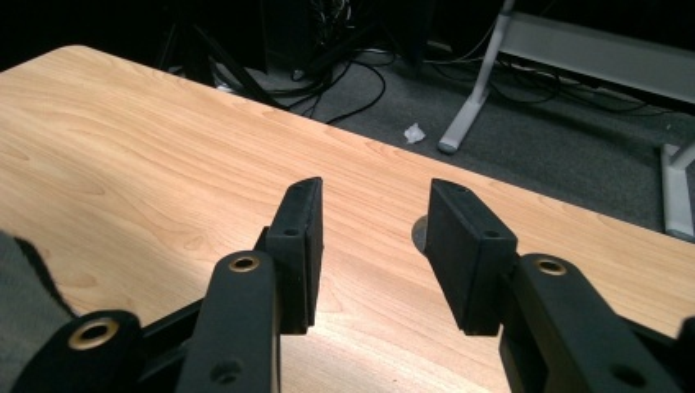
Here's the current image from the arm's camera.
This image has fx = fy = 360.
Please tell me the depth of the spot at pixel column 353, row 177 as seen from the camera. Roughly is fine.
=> 32 cm
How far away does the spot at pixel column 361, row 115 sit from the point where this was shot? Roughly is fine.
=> 144 cm
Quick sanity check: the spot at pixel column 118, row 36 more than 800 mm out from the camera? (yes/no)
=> yes
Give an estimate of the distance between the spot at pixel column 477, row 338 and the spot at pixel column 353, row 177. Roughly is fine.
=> 16 cm
